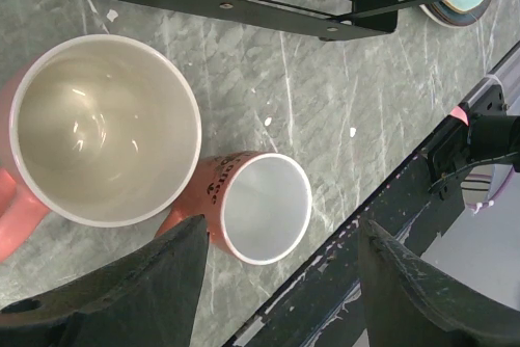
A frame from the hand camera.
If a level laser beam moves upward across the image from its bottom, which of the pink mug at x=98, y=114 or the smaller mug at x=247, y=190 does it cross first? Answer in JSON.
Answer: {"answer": "the smaller mug"}
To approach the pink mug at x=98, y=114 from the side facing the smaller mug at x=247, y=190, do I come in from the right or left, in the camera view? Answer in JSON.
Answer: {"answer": "right"}
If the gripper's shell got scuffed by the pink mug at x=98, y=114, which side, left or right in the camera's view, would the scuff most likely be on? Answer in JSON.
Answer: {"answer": "left"}
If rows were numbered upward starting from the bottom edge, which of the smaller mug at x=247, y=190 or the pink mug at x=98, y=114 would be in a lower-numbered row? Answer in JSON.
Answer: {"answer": "the smaller mug"}
